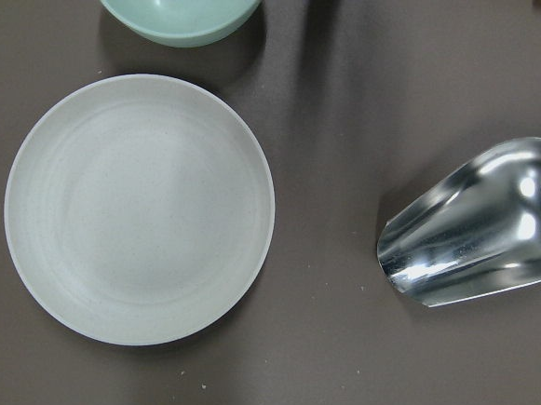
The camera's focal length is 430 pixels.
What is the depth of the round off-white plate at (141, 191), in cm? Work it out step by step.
Actual size ≈ 20.2 cm
Opposite edges: (139, 74), (139, 344)
Size in the image = 344 - 74 = 270 px
Distance from the camera = focal length · actual size / size in the image = 430 · 20.2 / 270 = 32.2 cm
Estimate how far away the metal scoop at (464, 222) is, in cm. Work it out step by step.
Actual size ≈ 9.0 cm
Opposite edges: (453, 173), (482, 295)
Size in the image = √((482 - 453)² + (295 - 173)²) = 125 px
Distance from the camera = focal length · actual size / size in the image = 430 · 9.0 / 125 = 31.0 cm
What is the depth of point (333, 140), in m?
0.339
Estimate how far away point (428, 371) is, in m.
0.327
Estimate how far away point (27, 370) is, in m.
0.339
